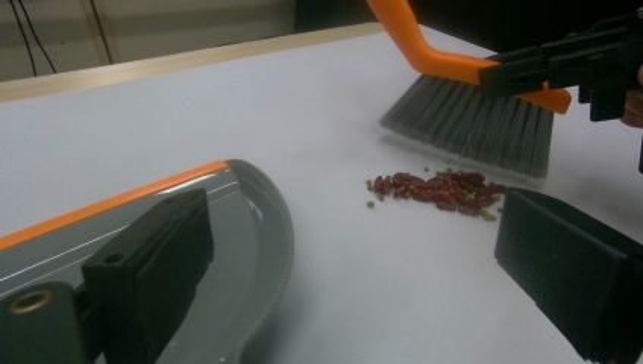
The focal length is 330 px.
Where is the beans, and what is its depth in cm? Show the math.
Position in the image: (440, 187)
Endpoints: (377, 176), (497, 198)
Size in pixels = √((497 - 377)² + (198 - 176)²) = 122 px
Actual size ≈ 9.7 cm
Depth = focal length × actual size / size in pixels = 330 × 9.7 / 122 = 26.2 cm
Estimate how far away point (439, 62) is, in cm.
25.2
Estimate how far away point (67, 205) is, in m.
0.212
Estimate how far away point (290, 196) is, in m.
0.241
